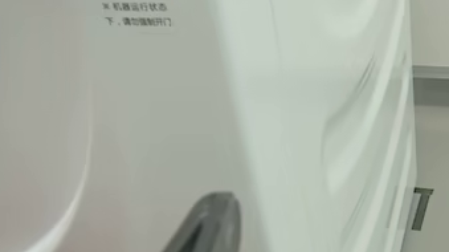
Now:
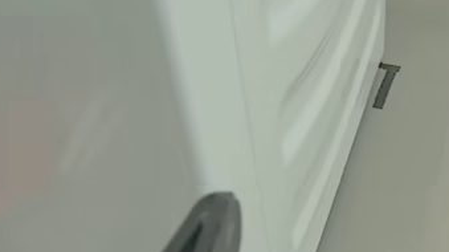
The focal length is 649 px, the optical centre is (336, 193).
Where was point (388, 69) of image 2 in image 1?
[423, 193]
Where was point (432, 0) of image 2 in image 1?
out of view
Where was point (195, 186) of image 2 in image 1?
out of view
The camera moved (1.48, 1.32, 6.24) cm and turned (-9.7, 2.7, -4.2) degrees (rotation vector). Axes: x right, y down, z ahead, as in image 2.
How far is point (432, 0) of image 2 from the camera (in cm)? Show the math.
Same point in image 1: out of view, so can't triangulate
Depth ≈ 92.4 cm
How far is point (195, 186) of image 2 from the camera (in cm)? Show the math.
Same point in image 1: out of view, so can't triangulate
Depth ≈ 31.7 cm
